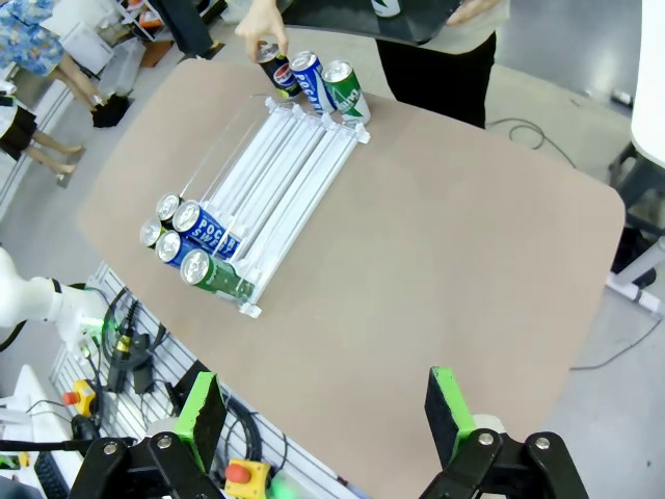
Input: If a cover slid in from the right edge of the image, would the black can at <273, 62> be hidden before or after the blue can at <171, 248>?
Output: before
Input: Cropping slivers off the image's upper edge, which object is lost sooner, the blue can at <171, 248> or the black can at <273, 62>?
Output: the black can
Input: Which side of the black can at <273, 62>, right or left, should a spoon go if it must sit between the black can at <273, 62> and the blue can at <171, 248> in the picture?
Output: left
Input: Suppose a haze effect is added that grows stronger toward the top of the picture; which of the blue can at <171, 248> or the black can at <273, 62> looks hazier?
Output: the black can
